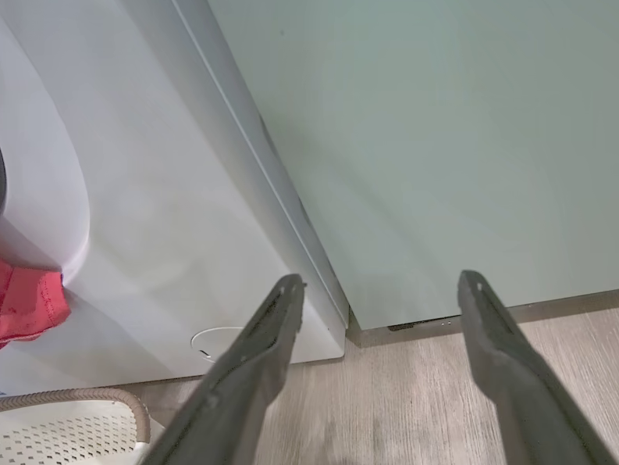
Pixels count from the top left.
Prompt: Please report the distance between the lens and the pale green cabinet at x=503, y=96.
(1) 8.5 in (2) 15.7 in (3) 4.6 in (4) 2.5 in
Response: 1

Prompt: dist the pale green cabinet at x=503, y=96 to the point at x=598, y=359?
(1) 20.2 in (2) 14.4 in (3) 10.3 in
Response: 2

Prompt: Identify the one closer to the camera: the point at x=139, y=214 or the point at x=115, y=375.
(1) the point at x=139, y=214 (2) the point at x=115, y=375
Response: 1

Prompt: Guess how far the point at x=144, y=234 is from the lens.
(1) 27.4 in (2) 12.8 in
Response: 2

